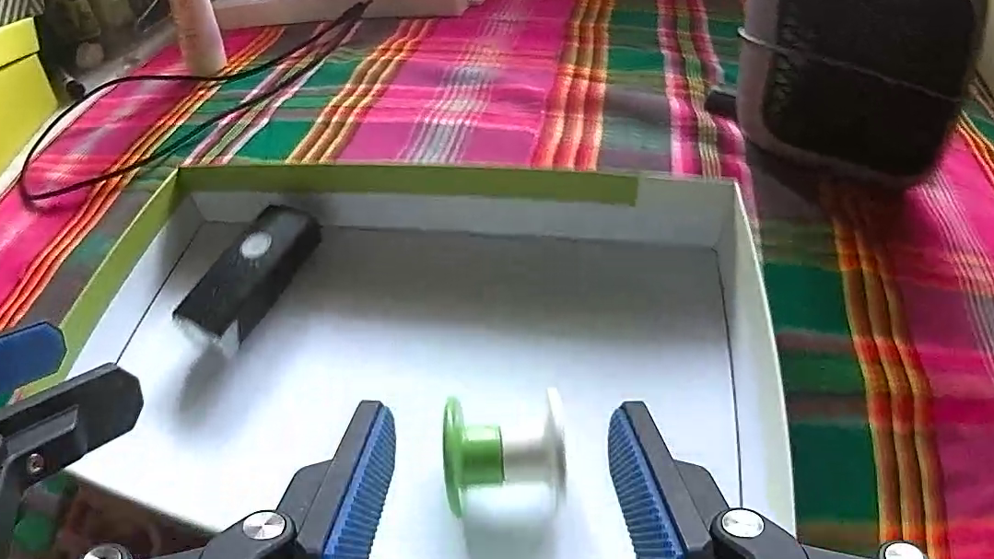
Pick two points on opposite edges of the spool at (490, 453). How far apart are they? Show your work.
Physical span ≈ 3.0 cm
Edges: (443, 458), (563, 447)
Apparent span = √((563 − 443)² + (458 − 447)²) = 121 px
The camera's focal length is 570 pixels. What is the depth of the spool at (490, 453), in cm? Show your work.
Depth = focal length × physical span ÷ apparent span = 570 × 3.0 ÷ 121 = 14.1 cm
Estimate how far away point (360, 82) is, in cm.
33.3
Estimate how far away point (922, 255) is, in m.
0.21
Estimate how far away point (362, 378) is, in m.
0.19
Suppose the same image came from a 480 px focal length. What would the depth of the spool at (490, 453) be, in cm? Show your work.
Depth = focal length × physical span ÷ apparent span = 480 × 3.0 ÷ 121 = 11.9 cm
